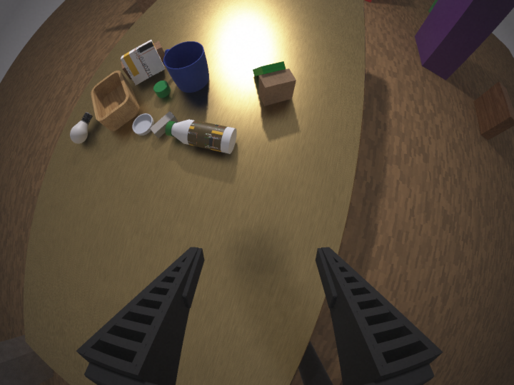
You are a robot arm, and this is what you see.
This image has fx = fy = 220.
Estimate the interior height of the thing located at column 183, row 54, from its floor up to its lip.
83 millimetres

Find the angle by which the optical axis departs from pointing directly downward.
12 deg

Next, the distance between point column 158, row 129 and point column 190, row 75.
129 millimetres

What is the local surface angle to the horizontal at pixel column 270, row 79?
0 deg

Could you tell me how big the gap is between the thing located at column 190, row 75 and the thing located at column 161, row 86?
16 millimetres

